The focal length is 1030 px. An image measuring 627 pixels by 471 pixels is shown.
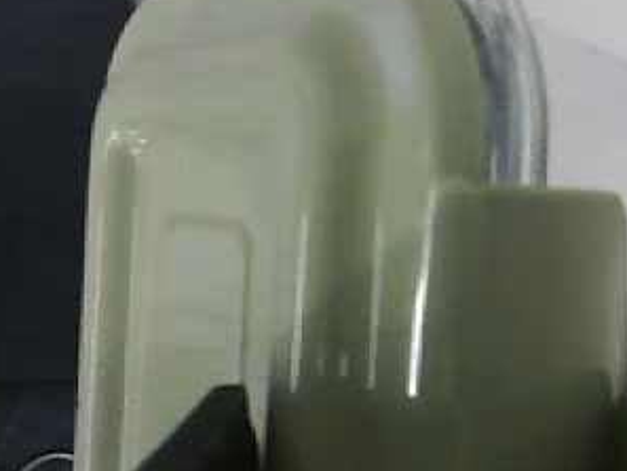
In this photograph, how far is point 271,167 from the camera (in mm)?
109

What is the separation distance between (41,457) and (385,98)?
353 mm

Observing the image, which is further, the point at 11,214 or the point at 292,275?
the point at 11,214

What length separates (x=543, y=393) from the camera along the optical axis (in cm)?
9.6

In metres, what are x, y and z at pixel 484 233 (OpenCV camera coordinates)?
(0.016, 0.000, 0.094)

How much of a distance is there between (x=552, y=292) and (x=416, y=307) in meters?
0.013

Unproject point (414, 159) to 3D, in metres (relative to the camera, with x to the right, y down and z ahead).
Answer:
(0.009, -0.007, 0.096)

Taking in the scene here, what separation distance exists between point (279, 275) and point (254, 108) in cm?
1.8

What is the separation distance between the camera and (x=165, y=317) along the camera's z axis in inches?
5.30

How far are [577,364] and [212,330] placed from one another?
46 millimetres

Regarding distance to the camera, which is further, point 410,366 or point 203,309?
point 203,309

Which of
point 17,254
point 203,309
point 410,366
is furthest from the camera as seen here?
point 17,254

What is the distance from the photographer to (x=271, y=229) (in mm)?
110

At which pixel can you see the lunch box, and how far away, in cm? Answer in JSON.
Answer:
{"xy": [372, 381], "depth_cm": 9.7}

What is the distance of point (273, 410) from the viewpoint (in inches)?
4.25

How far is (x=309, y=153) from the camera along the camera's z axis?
0.334ft

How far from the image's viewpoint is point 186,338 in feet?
0.427

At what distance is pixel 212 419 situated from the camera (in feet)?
0.353
